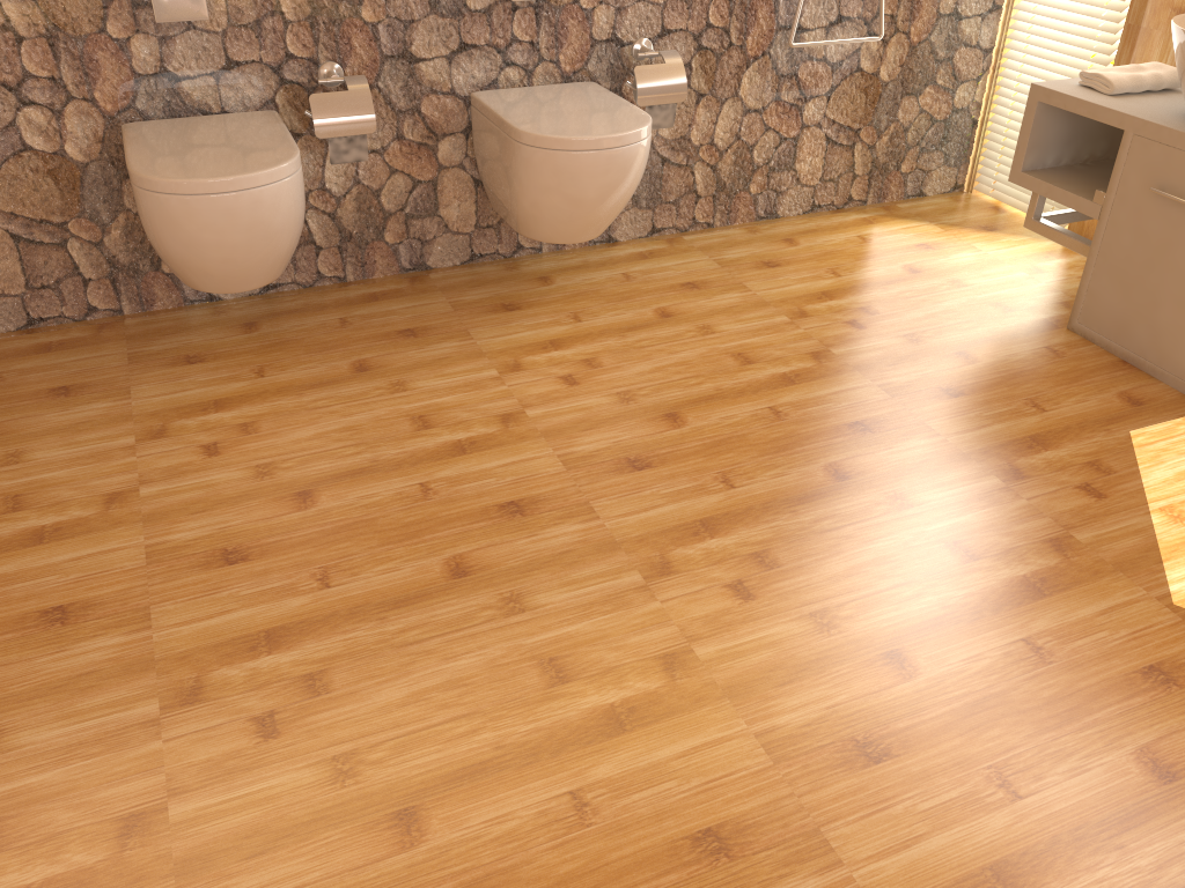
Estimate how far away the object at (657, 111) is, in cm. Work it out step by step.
Edge pixels: (634, 95), (675, 116)
Real size ~ 13.1 cm
Size in pixels = sqrt((675 - 634)**2 + (116 - 95)**2) = 46 px
Focal length ~ 1030 px
Depth = focal length * real size / size in pixels = 1030 * 13.1 / 46 = 293.3 cm
